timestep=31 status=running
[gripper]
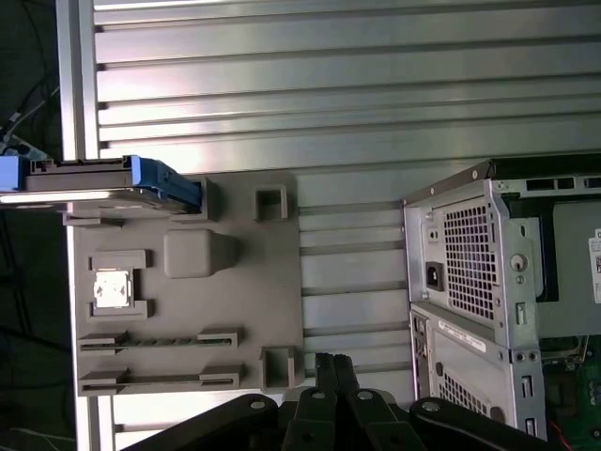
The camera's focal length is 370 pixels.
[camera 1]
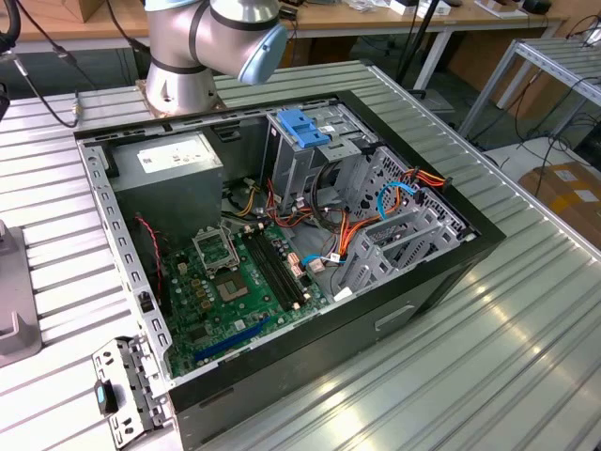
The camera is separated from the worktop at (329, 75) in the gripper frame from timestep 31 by 37.4 centimeters.
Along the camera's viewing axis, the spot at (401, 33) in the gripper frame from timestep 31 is 37.6 centimeters out.
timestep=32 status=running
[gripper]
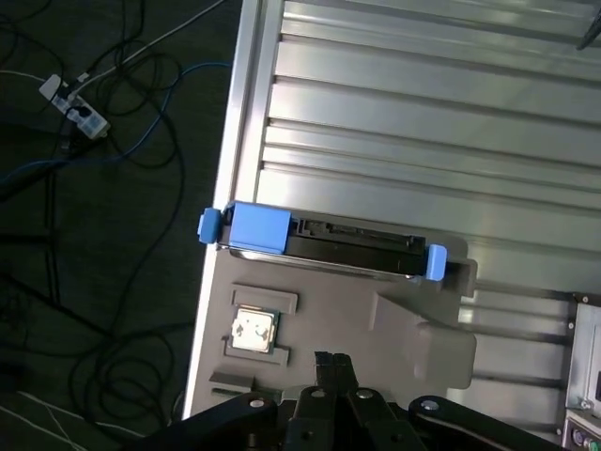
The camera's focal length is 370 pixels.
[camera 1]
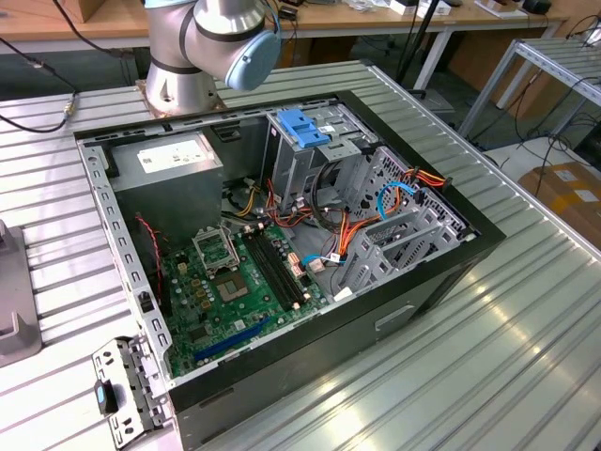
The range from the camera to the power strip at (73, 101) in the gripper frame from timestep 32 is 108.6 centimeters.
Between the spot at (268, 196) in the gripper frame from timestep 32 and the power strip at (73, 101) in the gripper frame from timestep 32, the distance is 105.2 centimeters.
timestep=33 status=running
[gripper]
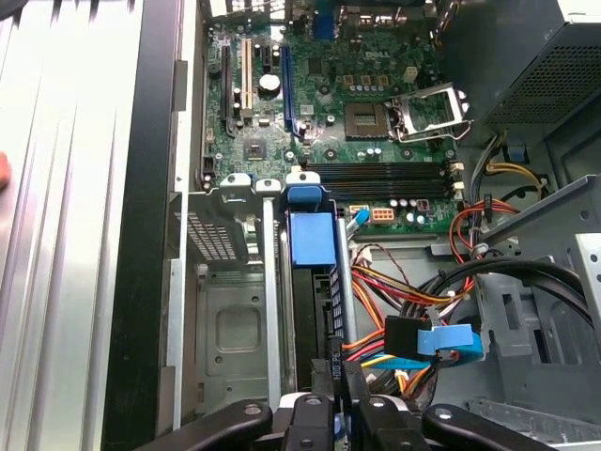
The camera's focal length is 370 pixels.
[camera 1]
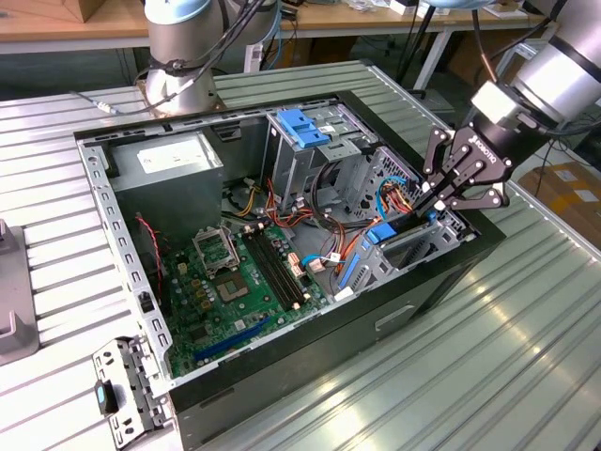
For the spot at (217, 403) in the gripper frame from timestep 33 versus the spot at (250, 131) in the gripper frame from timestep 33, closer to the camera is the spot at (217, 403) in the gripper frame from timestep 33.
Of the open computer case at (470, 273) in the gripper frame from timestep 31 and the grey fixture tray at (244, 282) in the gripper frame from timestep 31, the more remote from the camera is the grey fixture tray.
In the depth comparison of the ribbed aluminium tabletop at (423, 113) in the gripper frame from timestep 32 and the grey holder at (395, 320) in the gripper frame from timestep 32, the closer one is the grey holder.
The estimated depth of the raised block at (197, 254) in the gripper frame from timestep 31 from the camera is 22.1 centimeters.
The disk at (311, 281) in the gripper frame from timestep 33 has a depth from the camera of 17.9 centimeters.
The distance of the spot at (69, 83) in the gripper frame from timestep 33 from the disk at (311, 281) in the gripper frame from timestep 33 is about 36.5 centimeters.
